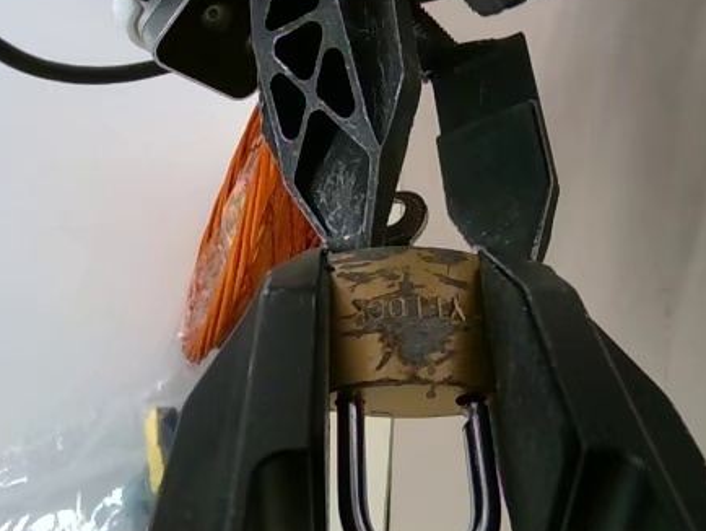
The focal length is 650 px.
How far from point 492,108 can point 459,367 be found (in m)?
0.082

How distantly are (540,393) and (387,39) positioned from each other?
6.1 cm

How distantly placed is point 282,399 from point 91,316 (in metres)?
0.651

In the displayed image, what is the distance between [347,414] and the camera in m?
0.088

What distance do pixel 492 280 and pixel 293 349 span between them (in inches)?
1.30

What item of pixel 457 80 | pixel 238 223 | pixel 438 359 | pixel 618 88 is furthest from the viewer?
pixel 238 223

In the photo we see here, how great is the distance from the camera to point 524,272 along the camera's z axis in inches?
3.37

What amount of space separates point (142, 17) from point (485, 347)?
0.404 feet

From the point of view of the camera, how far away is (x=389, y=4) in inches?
4.00

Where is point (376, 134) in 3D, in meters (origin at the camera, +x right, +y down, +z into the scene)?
(0.004, -0.020, 0.098)

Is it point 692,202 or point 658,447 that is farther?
point 692,202

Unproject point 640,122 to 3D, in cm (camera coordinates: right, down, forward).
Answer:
(10.4, -5.1, 22.9)

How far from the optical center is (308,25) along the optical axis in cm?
10.8

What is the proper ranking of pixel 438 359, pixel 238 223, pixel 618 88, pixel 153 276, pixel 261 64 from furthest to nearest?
pixel 153 276
pixel 238 223
pixel 618 88
pixel 261 64
pixel 438 359

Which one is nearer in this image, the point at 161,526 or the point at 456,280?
the point at 161,526

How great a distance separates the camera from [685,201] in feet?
0.658

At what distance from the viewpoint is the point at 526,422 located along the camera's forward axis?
0.073 m

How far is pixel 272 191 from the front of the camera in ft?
1.647

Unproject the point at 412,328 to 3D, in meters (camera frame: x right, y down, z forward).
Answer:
(0.008, 0.008, 0.087)

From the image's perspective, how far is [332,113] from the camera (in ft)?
0.337

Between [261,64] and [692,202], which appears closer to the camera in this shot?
[261,64]

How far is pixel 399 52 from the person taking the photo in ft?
0.324
